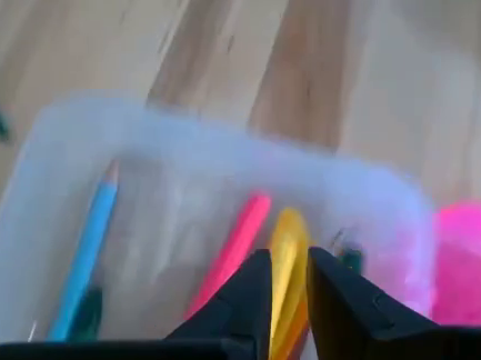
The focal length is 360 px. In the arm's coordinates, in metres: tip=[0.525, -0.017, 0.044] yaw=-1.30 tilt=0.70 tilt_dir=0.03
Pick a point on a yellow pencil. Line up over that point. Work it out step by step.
Yellow pencil: at (287, 250)
Spot straight below the gripper: (257, 276)
Error right in the picture ≈ 0.008 m
Error up in the picture ≈ 0.009 m
Picture right, in the arm's axes = (cos(yaw), sin(yaw)) = (cos(-1.30), sin(-1.30)) = (0.267, -0.964)
Picture up, in the arm's axes = (-sin(yaw), cos(yaw)) = (0.964, 0.267)
Move = error right · picture right + error up · picture up = 0.008 · (0.267, -0.964) + 0.009 · (0.964, 0.267) = (0.011, -0.005) m
Target = tip + move = (0.525, -0.017) + (0.011, -0.005) = (0.536, -0.022) m
Length of the move = √(0.011² + (-0.005)²) = 0.012 m
Lined up already (within 0.02 m)? 0.012 < 0.02, so yes
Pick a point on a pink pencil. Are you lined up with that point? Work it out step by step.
Pink pencil: at (236, 247)
Spot straight below the gripper: (257, 276)
Error right in the picture ≈ -0.011 m
Error up in the picture ≈ 0.010 m
Picture right, in the arm's axes = (cos(yaw), sin(yaw)) = (cos(-1.30), sin(-1.30)) = (0.267, -0.964)
Picture up, in the arm's axes = (-sin(yaw), cos(yaw)) = (0.964, 0.267)
Move = error right · picture right + error up · picture up = -0.011 · (0.267, -0.964) + 0.010 · (0.964, 0.267) = (0.007, 0.013) m
Target = tip + move = (0.525, -0.017) + (0.007, 0.013) = (0.532, -0.004) m
Length of the move = √(0.007² + 0.013²) = 0.015 m
Lined up (within 0.02 m)? 0.015 < 0.02, so yes
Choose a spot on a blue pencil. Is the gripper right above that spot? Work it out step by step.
Blue pencil: at (88, 250)
Spot straight below the gripper: (257, 276)
Error right in the picture ≈ -0.063 m
Error up in the picture ≈ 0.007 m
Picture right, in the arm's axes = (cos(yaw), sin(yaw)) = (cos(-1.30), sin(-1.30)) = (0.267, -0.964)
Picture up, in the arm's axes = (-sin(yaw), cos(yaw)) = (0.964, 0.267)
Move = error right · picture right + error up · picture up = -0.063 · (0.267, -0.964) + 0.007 · (0.964, 0.267) = (-0.010, 0.063) m
Target = tip + move = (0.525, -0.017) + (-0.010, 0.063) = (0.515, 0.046) m
Length of the move = √((-0.010)² + 0.063²) = 0.064 m
Lined up (within 0.02 m)? 0.064 ≥ 0.02, so no
